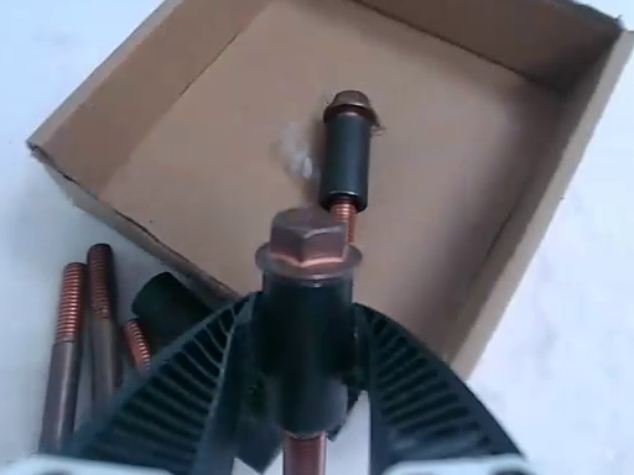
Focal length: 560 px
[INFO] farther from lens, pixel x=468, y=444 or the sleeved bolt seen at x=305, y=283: sleeved bolt seen at x=305, y=283
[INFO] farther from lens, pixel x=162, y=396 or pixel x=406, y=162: pixel x=406, y=162
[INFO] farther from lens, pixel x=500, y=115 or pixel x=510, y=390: pixel x=500, y=115
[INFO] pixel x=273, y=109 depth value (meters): 0.25
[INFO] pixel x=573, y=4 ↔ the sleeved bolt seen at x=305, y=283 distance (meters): 0.18
